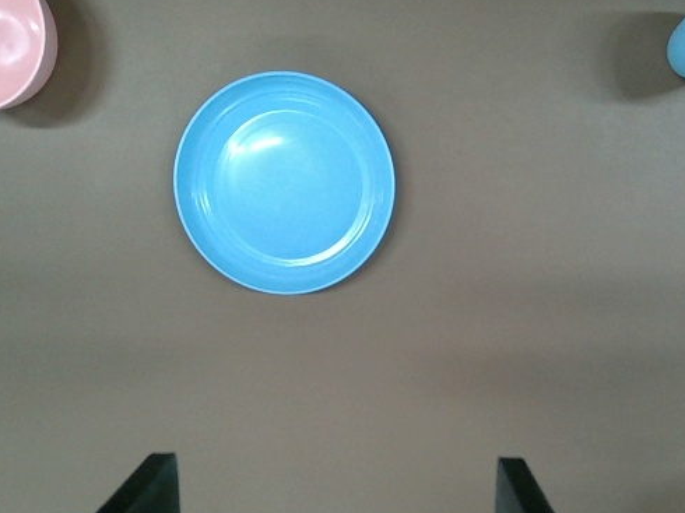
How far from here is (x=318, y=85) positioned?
0.484 m

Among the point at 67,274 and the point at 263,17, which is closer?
the point at 263,17

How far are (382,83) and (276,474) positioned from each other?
15.88 inches

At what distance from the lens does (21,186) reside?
0.534m

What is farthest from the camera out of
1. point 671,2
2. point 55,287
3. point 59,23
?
point 55,287

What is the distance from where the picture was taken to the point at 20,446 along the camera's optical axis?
57.3 centimetres

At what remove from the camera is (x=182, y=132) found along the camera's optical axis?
516 millimetres

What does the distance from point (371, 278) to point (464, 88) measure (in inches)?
7.73

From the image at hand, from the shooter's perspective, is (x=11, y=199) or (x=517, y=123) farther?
(x=11, y=199)

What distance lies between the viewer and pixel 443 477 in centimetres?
54.7

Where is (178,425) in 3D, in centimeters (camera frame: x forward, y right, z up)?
(55.8, -16.7, -17.3)

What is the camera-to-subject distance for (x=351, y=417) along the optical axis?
54.4cm

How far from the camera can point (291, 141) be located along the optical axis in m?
0.503

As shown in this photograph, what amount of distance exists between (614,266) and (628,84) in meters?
0.169

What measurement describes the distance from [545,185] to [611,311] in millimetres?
141

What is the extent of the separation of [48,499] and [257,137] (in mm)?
441

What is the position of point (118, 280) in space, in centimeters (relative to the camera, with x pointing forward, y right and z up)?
(54.0, -21.7, -2.4)

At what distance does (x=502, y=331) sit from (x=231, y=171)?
301 millimetres

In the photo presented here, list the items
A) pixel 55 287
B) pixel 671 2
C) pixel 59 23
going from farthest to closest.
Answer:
pixel 55 287, pixel 59 23, pixel 671 2

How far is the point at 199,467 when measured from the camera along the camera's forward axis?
0.563 metres

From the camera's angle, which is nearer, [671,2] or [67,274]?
[671,2]

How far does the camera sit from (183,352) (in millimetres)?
546

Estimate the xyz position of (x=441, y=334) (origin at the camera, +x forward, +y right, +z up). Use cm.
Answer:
(52.5, 9.7, -7.7)
